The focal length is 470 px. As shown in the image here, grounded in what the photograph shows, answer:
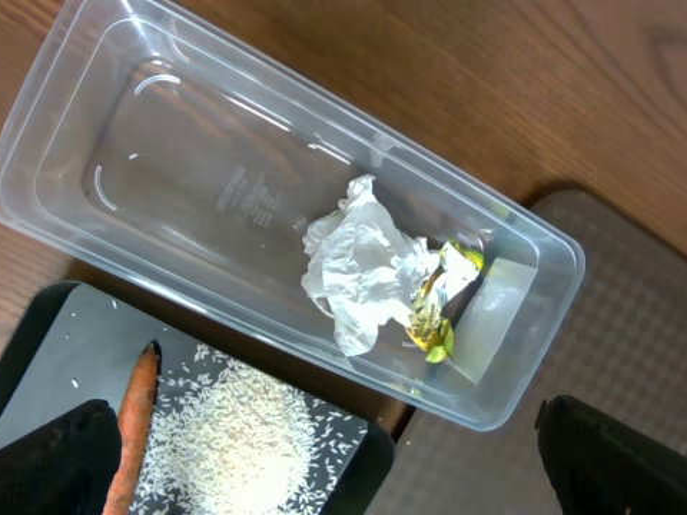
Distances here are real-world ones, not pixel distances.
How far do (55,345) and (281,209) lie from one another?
18.4 centimetres

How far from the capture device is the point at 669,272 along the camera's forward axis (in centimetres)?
42.8

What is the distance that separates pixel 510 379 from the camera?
299 millimetres

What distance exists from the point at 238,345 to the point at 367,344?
0.109 metres

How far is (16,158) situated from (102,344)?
0.152 m

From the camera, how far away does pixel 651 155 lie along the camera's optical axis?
1.347ft

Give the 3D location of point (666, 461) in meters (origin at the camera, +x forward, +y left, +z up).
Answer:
(0.067, -0.046, -0.029)

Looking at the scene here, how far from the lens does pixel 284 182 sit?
0.337m

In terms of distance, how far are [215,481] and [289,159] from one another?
25.1cm

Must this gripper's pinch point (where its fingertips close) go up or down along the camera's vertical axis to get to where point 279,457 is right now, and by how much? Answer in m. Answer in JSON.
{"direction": "down", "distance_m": 0.123}

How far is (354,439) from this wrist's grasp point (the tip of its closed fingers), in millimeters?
303

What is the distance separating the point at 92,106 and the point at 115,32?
56mm

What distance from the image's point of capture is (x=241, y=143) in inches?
12.87

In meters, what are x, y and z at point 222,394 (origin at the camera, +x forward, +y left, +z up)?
(0.345, 0.091, -0.102)

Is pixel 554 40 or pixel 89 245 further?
pixel 554 40

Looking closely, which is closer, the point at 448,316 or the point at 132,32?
the point at 132,32

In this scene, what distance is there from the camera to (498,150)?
1.235ft

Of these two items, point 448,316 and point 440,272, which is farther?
point 448,316

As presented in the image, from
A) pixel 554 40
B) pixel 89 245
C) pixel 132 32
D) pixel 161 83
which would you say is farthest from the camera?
pixel 554 40

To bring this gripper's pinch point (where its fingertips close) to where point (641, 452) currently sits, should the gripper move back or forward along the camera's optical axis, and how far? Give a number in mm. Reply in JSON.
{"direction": "back", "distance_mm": 25}

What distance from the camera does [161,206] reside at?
32.0 centimetres

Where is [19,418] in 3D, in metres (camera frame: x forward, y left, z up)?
(0.315, 0.228, -0.113)

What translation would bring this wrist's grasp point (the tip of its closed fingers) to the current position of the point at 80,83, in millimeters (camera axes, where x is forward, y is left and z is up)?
(144, 134, 126)

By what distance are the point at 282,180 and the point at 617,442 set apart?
29.0 cm

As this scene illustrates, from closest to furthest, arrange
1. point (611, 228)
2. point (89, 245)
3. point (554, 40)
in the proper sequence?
point (89, 245), point (554, 40), point (611, 228)

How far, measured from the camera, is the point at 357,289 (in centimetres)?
28.9

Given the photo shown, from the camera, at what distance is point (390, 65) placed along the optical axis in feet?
1.141
